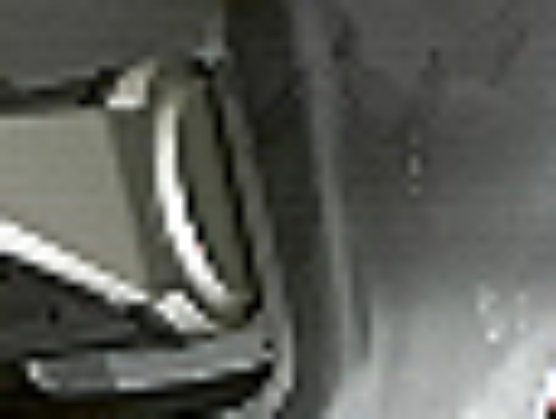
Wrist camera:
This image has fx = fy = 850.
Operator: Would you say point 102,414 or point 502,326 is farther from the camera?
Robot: Point 102,414.
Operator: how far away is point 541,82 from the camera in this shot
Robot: 14.8 in.
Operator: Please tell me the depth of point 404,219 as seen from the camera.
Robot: 15.6 in.
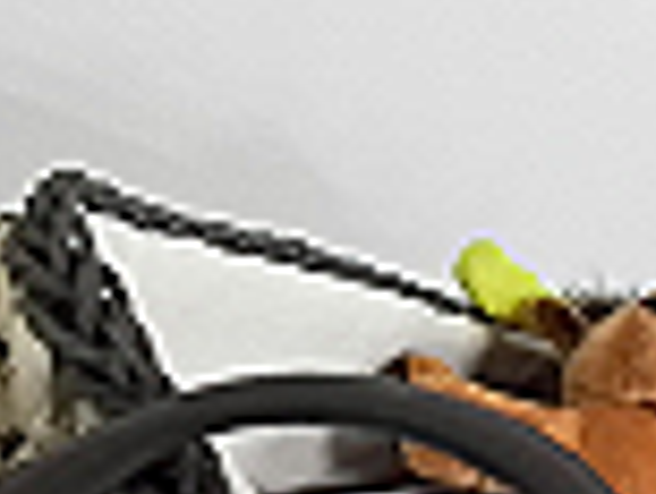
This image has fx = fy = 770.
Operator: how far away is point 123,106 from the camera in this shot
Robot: 15.8 in.
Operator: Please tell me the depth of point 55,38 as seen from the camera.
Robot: 14.4 in.
